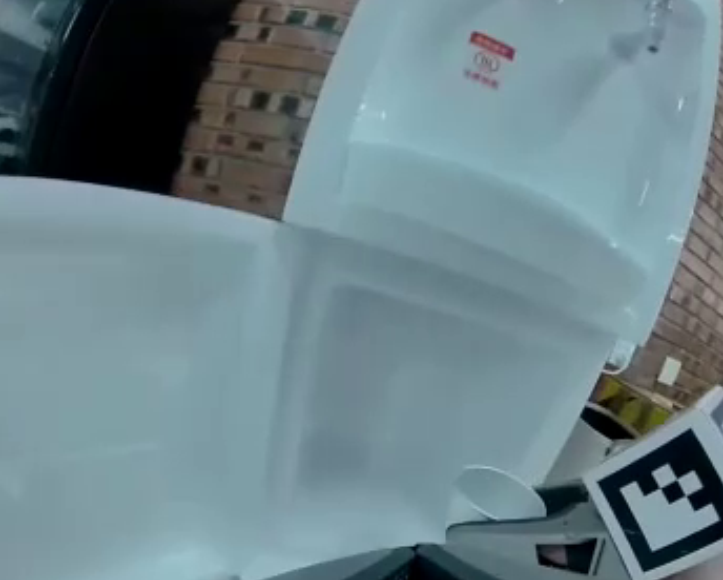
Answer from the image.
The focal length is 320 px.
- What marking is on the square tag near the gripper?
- It has a black and white pattern of blocky squares, like a printed tracking marker.
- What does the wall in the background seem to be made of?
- The wall seems to be made of bricks.
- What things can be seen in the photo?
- White basin, metal spout, brick wall, red and white sticker, square marker, gripper
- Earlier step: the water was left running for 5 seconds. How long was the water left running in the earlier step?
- The water was left running for 5 seconds.
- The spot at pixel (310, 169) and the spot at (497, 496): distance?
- Best guess: 27.5 cm.
